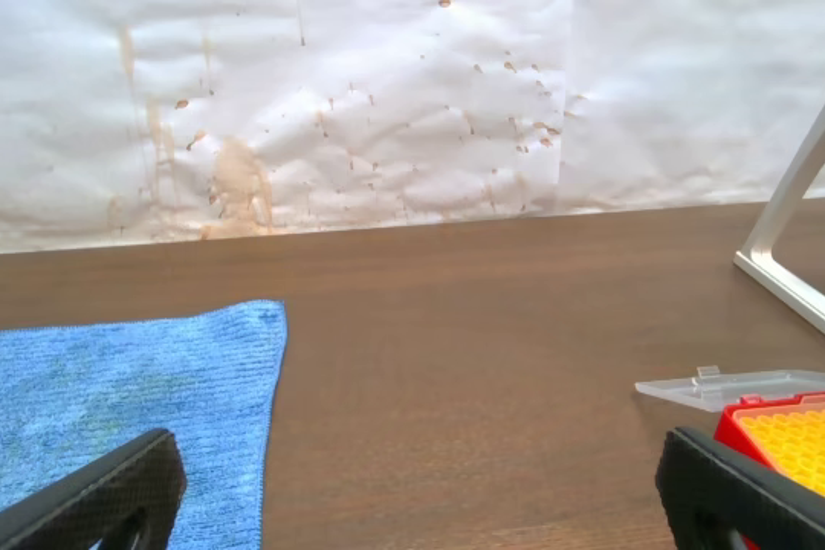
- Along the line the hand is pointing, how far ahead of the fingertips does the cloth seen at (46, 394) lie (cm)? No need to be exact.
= 19
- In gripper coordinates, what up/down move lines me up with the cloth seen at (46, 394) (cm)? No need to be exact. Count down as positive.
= 16
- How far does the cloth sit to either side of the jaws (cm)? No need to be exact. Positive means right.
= -28
